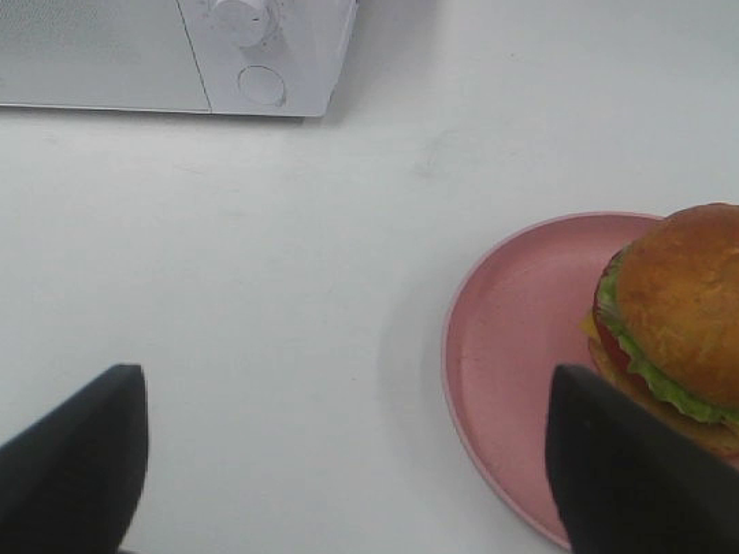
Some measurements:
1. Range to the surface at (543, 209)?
Close to 469 millimeters.
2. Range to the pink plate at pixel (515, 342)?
Close to 392 millimeters.
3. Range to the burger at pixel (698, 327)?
Close to 296 millimeters.
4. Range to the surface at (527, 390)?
Close to 375 millimeters.
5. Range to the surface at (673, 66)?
Close to 556 millimeters.
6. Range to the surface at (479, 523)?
Close to 348 millimeters.
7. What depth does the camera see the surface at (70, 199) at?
Maybe 506 millimeters.
